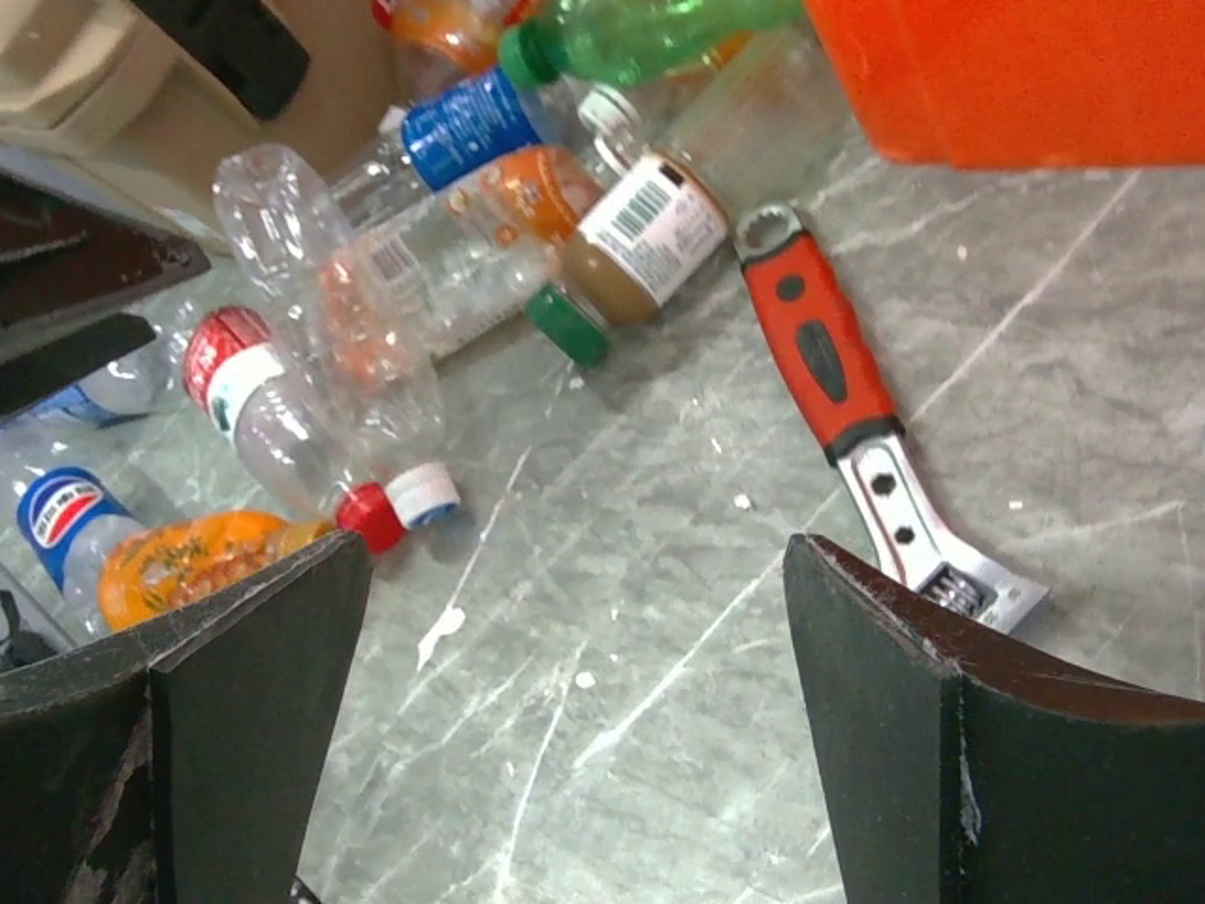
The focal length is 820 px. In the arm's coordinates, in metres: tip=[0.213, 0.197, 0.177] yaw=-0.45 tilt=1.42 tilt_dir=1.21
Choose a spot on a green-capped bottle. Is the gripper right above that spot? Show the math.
Green-capped bottle: pixel (612, 42)
Where the gripper would land: (844, 720)
Gap right in the image ≈ -0.040 m
Gap up in the image ≈ 0.286 m
Image right, in the arm's axes = (cos(yaw), sin(yaw)) = (cos(-0.45), sin(-0.45)) = (0.900, -0.435)
Image up, in the arm's axes = (-sin(yaw), cos(yaw)) = (0.435, 0.900)
Move = gap right · image right + gap up · image up = -0.040 · (0.900, -0.435) + 0.286 · (0.435, 0.900) = (0.088, 0.275) m
Goal = tip + move = (0.213, 0.197) + (0.088, 0.275) = (0.301, 0.472) m
Distance to move = √(0.088² + 0.275²) = 0.289 m
Lined up (within 0.02 m)? 0.289 ≥ 0.02, so no
